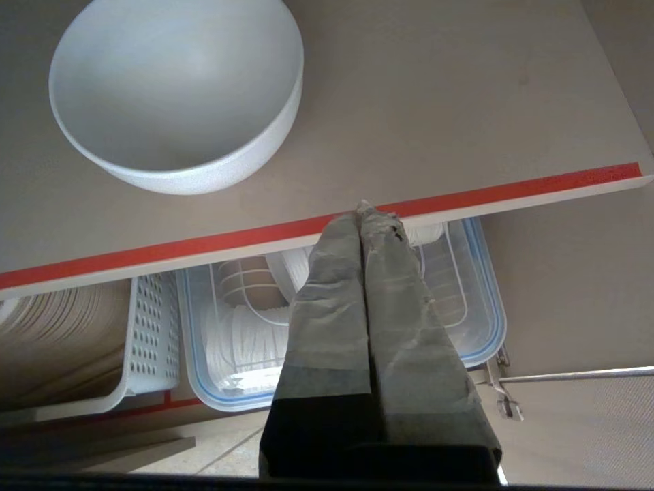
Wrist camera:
Q1. Of the inner shelf at (431, 102) and the perforated white basket at (148, 335), which has the smaller depth?
A1. inner shelf

Q2. Compared with pixel (499, 303), is pixel (396, 177) closer to the camera?
A2. yes

Q3. How far from the camera would you say pixel (54, 413) is, in cm? Leave out the unit.
A3. 41.3

Q4. Tell me which of pixel (202, 388) and pixel (516, 31) sits nearer to the lens.
A4. pixel (516, 31)

Q5. camera to pixel (582, 127) distance pls
Measure in cm. Leave out the unit.
A5. 24.5

Q6. Depth reading at pixel (557, 228), in cm? Leave out the unit.
A6. 33.9

Q7. What distance is there between pixel (582, 127) and the perforated white basket at (148, 335), in cm? Leave out the unit.
A7. 45.3

